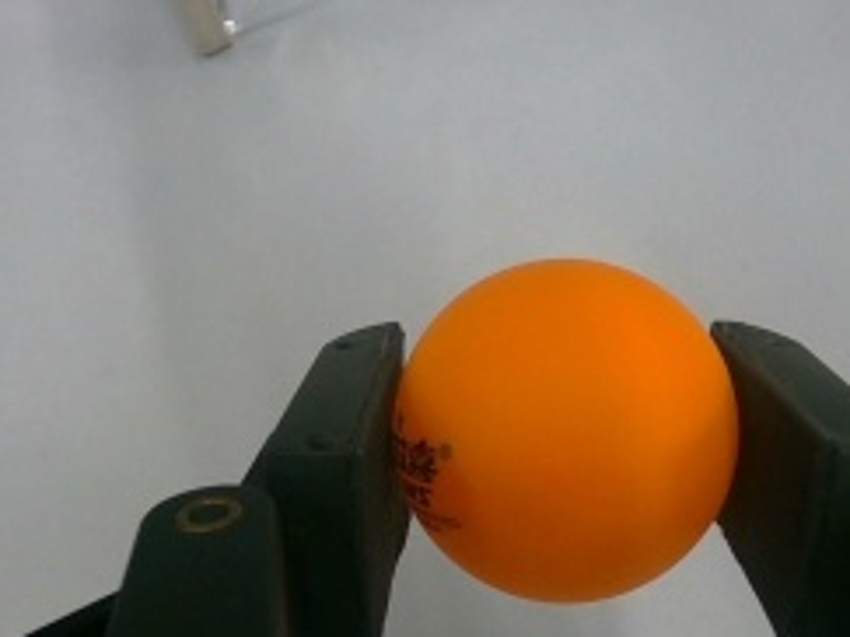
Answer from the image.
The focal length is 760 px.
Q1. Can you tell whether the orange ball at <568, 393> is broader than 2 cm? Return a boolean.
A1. True

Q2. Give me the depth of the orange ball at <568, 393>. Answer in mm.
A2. 84 mm

